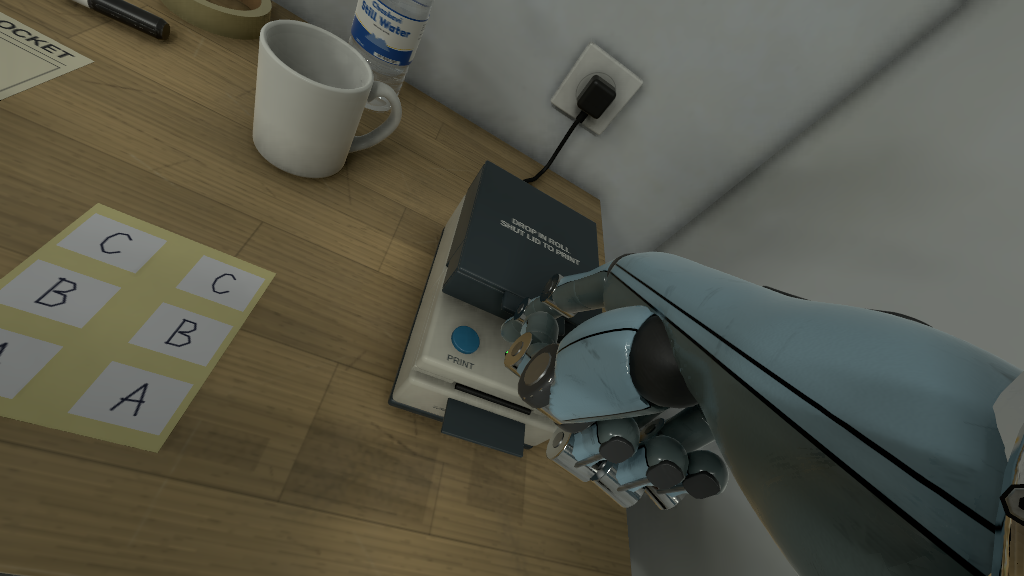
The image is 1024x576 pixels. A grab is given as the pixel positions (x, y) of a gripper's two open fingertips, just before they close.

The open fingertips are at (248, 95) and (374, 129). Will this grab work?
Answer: Yes

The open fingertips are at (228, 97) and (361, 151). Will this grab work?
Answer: No

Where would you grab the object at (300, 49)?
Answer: [[249, 64], [370, 111]]

